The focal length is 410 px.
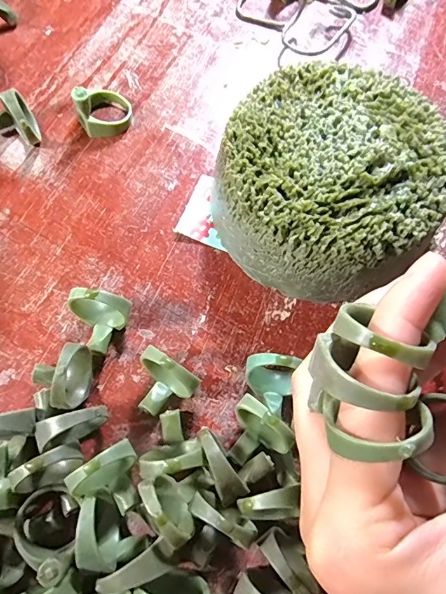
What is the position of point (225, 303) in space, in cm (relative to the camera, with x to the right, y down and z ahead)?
(0.1, 0.3, 19.5)

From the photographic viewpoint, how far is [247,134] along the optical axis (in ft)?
0.57

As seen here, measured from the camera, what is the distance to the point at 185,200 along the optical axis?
213 mm

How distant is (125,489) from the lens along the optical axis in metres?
0.16

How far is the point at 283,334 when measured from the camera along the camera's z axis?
19.1 centimetres

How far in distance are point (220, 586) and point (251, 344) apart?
0.316ft

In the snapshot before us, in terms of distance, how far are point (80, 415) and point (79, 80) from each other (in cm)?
19.2

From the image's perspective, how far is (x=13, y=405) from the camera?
0.18 m

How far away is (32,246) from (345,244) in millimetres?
150

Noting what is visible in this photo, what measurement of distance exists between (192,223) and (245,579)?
15.3cm

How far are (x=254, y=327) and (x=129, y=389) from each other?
0.208ft

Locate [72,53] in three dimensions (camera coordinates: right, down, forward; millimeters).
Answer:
(-90, -145, 242)

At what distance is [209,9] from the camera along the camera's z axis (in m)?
0.26

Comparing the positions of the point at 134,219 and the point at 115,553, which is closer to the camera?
the point at 115,553

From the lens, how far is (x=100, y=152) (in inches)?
8.72

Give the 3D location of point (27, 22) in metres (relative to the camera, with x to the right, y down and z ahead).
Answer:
(-0.120, -0.168, 0.249)

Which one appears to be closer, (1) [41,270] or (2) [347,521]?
(2) [347,521]

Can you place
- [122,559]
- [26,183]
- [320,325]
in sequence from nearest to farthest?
[122,559] → [320,325] → [26,183]

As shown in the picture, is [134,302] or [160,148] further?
[160,148]

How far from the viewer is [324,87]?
18.5 cm

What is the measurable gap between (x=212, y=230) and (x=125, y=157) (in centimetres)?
6.4

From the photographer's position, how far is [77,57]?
0.24m

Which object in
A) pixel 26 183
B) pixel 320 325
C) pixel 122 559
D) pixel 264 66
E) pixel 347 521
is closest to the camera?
pixel 347 521
